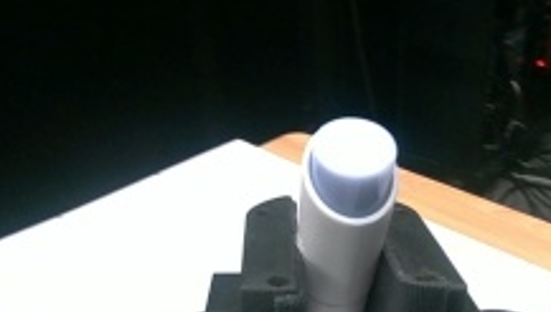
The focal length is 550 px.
1. Between the spot at pixel (x=201, y=3) and the pale rounded cap located at (x=336, y=285), which is at greater depth?
[A] the pale rounded cap located at (x=336, y=285) [B] the spot at pixel (x=201, y=3)
B
2. For the log: distance between the pale rounded cap located at (x=336, y=285) and the spot at pixel (x=496, y=87)?
[A] 195 cm [B] 109 cm
A
3. Of the spot at pixel (x=199, y=140) and the spot at pixel (x=496, y=87), which has the smaller depth?
[A] the spot at pixel (x=199, y=140) [B] the spot at pixel (x=496, y=87)
A
4. What's the distance to the spot at pixel (x=338, y=168) from the camera position?
[A] 4 cm [B] 8 cm
B
5. Find the distance between the spot at pixel (x=69, y=97) and the camera.
[A] 30 cm [B] 107 cm [C] 57 cm
B
